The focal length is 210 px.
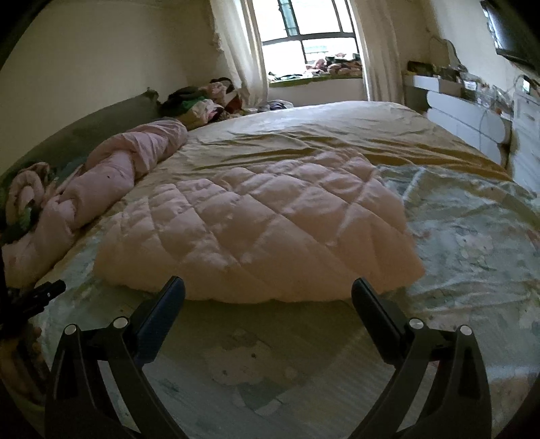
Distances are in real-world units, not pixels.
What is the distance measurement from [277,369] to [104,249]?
373 millimetres

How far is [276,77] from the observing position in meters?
2.359

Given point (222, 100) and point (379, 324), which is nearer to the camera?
point (379, 324)

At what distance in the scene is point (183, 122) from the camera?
1.683 m

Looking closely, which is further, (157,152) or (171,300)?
(157,152)

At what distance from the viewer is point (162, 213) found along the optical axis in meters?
0.322

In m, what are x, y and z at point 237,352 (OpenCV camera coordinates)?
(-0.036, 0.152, 0.204)

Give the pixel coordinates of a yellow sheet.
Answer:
[320,135]

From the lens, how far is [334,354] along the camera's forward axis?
178 millimetres

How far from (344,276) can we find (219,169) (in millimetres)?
590

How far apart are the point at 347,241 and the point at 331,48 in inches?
132.67

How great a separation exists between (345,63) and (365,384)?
285.3 cm

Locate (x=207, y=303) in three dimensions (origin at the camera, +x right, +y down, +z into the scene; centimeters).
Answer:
(-8.7, 11.5, 26.9)

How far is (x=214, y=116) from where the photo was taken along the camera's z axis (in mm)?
1800

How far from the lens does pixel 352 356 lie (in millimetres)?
170

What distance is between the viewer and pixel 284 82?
221.3 cm

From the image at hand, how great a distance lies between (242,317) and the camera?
24.2 cm

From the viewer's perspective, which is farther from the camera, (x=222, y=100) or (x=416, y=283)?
(x=222, y=100)
